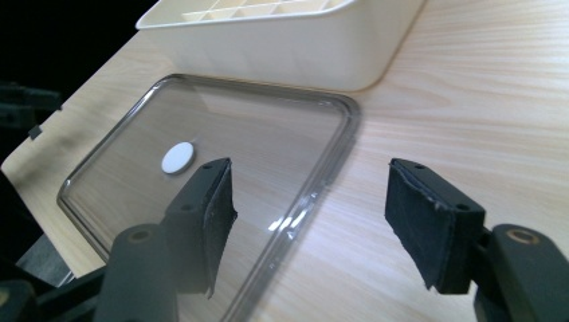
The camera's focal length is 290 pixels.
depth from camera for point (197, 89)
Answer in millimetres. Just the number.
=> 347
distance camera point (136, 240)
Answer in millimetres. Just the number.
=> 64
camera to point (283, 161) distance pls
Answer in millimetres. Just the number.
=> 225
